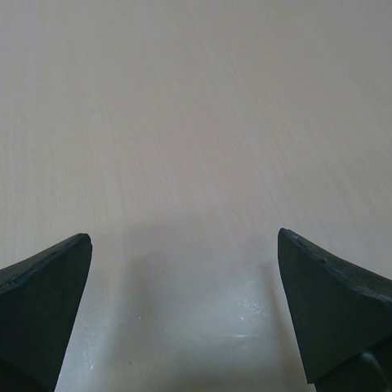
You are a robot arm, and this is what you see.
closer one (pixel (4, 46), pixel (110, 143)): pixel (110, 143)
nearer of pixel (114, 108) and pixel (54, 196): pixel (54, 196)
the bare wooden table at (193, 107) distance to camera: 0.241 meters
real distance the bare wooden table at (193, 107) to pixel (54, 196): 0.117 meters
depth of pixel (167, 235): 0.193 meters
farther one between pixel (382, 300) and pixel (285, 65): pixel (285, 65)
3D distance between pixel (285, 65) and pixel (382, 300): 0.228 meters
